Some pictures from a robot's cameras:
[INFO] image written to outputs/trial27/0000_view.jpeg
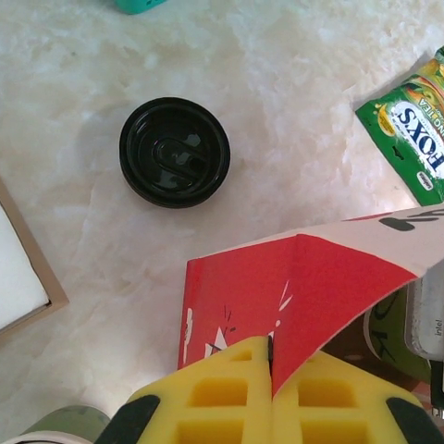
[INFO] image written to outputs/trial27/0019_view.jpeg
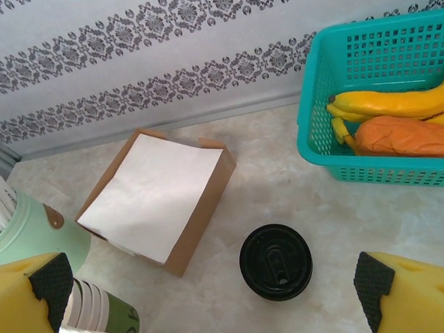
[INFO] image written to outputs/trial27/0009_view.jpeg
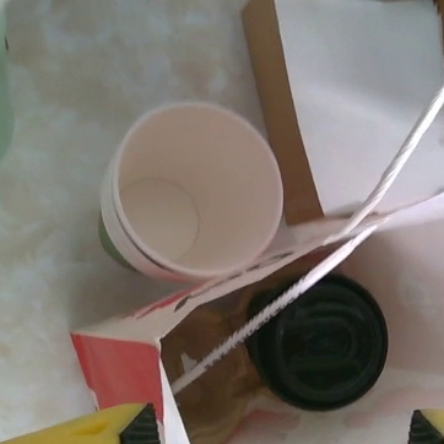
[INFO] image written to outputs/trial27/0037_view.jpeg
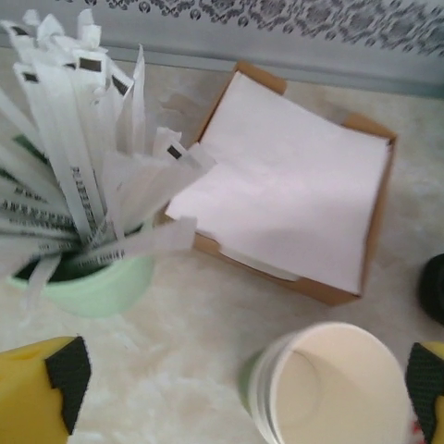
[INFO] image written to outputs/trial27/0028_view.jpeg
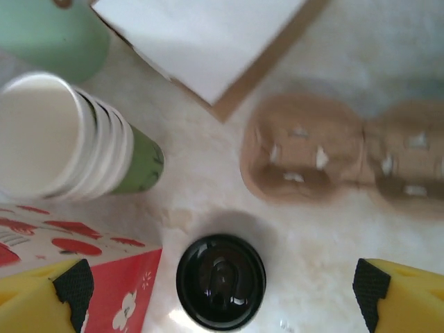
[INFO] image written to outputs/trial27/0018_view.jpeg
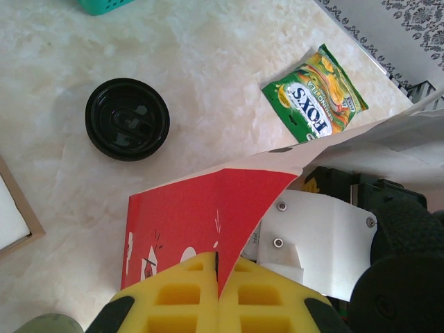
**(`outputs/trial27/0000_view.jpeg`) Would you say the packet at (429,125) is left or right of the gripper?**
To bring the tool in line with the packet at (429,125), nudge it right.

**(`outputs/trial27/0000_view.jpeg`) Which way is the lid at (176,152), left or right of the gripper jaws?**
With respect to the fingers, the lid at (176,152) is located on the left.

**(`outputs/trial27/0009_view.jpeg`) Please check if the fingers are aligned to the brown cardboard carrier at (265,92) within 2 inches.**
Yes.

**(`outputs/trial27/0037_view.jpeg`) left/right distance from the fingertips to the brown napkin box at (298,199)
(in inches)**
I need to move sideways to line up with the brown napkin box at (298,199), and the move is 2.1 inches right.

